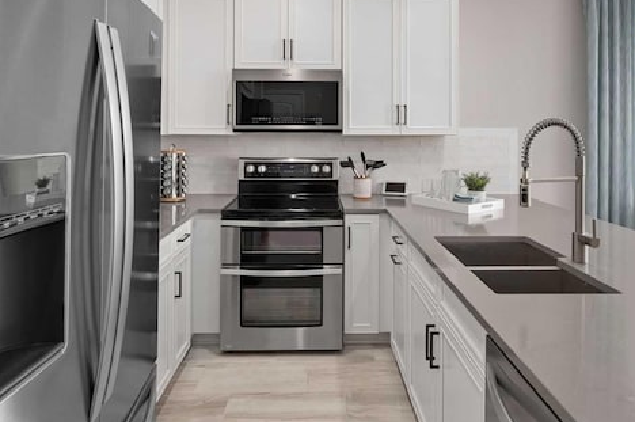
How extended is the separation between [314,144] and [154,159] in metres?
3.31

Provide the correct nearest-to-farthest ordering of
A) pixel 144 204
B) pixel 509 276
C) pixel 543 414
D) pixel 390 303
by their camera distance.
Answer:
pixel 543 414, pixel 144 204, pixel 509 276, pixel 390 303

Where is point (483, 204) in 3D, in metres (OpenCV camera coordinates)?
(0.87, -0.04, 3.65)

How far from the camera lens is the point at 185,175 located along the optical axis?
4632mm

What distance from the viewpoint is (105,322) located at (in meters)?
1.23

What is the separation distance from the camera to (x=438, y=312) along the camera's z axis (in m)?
2.32

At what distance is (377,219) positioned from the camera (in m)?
4.24

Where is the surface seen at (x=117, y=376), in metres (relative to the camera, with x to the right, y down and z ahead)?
(-0.40, 0.33, 1.39)

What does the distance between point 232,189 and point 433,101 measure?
5.04ft

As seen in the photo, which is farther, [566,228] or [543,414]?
[566,228]

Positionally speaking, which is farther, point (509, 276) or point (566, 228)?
point (566, 228)

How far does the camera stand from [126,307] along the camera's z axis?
1.32 meters

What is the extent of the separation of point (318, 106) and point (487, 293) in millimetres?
2976

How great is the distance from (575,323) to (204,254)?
9.88 ft

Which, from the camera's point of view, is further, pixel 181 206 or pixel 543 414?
pixel 181 206

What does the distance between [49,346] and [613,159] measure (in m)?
4.74

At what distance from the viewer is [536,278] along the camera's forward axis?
7.38 ft

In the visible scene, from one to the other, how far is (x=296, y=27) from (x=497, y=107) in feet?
5.29

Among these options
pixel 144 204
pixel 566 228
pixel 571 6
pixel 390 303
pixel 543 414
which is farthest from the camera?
pixel 571 6

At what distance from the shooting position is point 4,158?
865mm

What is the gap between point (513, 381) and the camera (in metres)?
1.35

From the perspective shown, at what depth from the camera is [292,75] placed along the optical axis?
4.56m

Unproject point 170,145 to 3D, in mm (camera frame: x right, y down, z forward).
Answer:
(-1056, -467, 5034)
